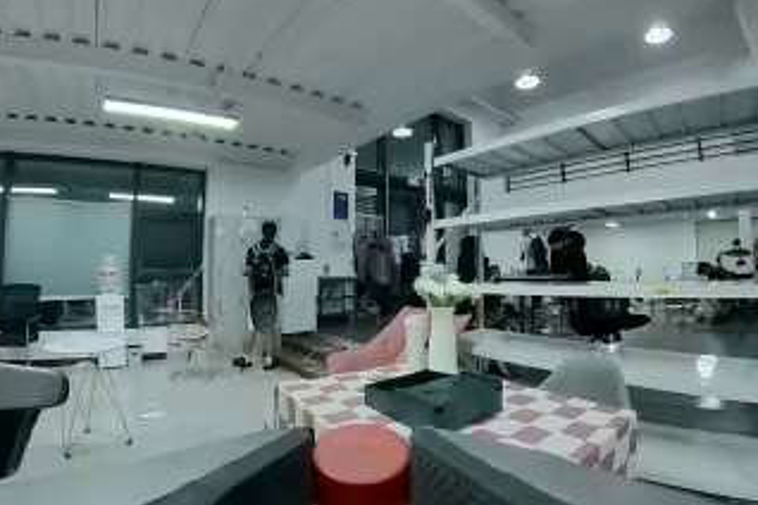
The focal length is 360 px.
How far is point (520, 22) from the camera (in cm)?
222.8
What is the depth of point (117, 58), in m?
2.356
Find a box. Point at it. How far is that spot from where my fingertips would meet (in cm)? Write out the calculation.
Where the fingertips would meet: at (340, 424), depth ≈ 10.7 cm
Box: at (418, 398), depth ≈ 75.1 cm
Forward = object depth - fingertip depth = 75.1 - 10.7 = 64.4 cm
Right of the fingertips ≈ 12.7 cm
Down from the fingertips ≈ 26.3 cm
Total distance = √(forward² + right² + down²) = √(64.4² + 12.7² + 26.3²) = 70.7 cm
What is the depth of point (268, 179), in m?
5.190
